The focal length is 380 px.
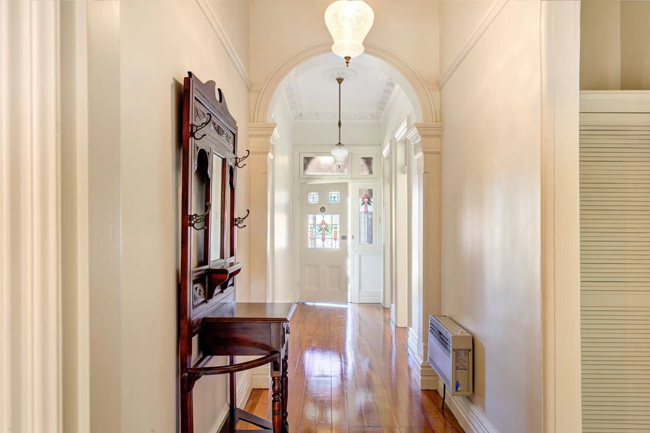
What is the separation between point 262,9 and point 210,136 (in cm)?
187

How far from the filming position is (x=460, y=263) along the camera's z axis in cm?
272

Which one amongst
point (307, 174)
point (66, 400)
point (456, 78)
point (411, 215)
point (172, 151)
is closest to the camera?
point (66, 400)

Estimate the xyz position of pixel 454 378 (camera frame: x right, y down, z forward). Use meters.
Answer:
(0.83, 1.04, 2.47)

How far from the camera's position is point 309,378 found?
3.43 meters

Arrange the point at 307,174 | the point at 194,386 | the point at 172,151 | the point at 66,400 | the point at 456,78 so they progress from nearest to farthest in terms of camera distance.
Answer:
the point at 66,400 → the point at 172,151 → the point at 194,386 → the point at 456,78 → the point at 307,174

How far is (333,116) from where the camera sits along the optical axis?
6.47 meters

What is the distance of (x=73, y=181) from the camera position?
2.45 feet

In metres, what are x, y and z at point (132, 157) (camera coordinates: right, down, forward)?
(-0.64, -0.20, 1.29)

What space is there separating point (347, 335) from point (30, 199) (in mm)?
4420

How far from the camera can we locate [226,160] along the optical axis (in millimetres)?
2285

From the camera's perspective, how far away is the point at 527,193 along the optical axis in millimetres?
1758

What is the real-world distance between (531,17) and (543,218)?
3.00 feet

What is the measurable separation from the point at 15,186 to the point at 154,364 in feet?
3.15

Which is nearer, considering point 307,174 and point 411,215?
point 411,215

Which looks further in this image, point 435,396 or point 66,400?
point 435,396

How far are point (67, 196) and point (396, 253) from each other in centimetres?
464

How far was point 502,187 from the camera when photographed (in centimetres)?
204

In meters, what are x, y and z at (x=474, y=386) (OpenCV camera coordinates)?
(0.96, 1.10, 2.47)

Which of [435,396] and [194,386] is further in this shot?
[435,396]

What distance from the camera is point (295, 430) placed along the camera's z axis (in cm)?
255

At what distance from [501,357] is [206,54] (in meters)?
2.30

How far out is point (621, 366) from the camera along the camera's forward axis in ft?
5.81
